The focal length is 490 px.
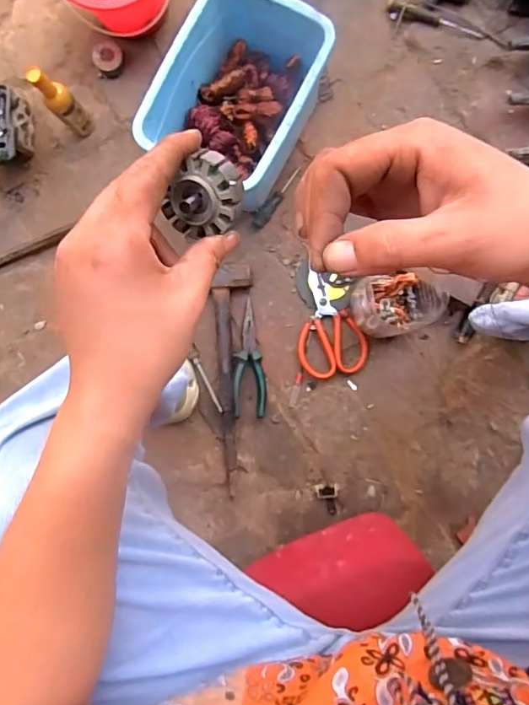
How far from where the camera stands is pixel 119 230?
0.226 meters

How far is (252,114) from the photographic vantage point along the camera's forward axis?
71.2cm

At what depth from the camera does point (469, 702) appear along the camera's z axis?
1.001ft

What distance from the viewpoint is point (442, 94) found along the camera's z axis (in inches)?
29.53

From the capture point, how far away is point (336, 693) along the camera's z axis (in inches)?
12.43

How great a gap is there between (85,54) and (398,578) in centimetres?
91.9

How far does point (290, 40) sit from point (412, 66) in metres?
0.209

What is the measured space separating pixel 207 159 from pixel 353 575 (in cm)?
50.0

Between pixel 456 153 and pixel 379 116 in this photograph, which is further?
pixel 379 116

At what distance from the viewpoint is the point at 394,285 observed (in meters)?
0.699

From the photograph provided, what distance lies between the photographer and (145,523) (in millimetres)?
372

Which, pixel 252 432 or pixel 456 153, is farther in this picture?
pixel 252 432

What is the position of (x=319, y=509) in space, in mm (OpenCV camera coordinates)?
(87, 250, 786)

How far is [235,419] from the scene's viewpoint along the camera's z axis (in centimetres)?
78.1

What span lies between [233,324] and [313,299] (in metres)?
0.134

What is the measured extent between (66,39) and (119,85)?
0.398 feet

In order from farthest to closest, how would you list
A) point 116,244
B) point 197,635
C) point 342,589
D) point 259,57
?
point 259,57, point 342,589, point 197,635, point 116,244

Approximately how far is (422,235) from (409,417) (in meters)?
0.614

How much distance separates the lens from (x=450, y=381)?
75.9 cm

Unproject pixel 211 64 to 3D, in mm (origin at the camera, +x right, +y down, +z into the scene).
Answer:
(-80, -435, 733)

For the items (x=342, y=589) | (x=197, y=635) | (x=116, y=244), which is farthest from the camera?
(x=342, y=589)

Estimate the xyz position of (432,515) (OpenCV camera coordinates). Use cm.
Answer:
(26.2, 25.5, 77.0)

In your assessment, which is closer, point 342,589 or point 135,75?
point 342,589
